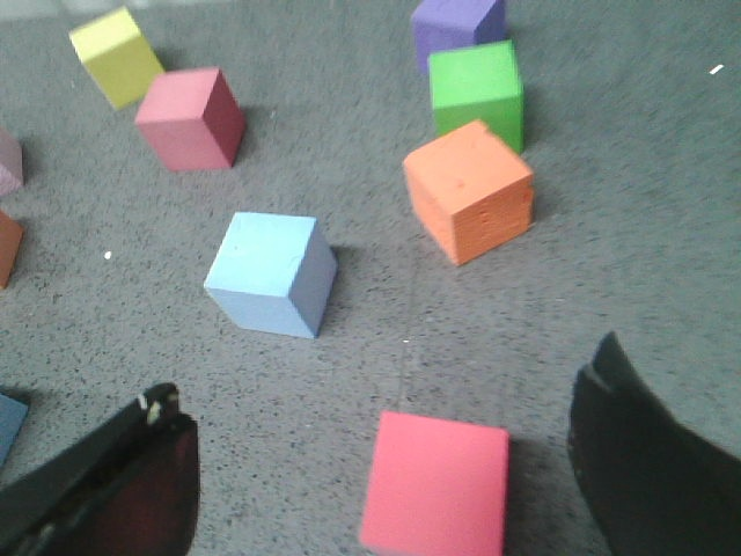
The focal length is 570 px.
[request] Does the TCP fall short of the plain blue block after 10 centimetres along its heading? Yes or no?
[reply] Yes
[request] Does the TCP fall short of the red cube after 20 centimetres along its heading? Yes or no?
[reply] No
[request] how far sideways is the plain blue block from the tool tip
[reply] 6.3 centimetres left
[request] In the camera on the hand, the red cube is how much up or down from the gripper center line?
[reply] 11.7 centimetres down
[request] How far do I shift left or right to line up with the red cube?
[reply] 2.9 centimetres right
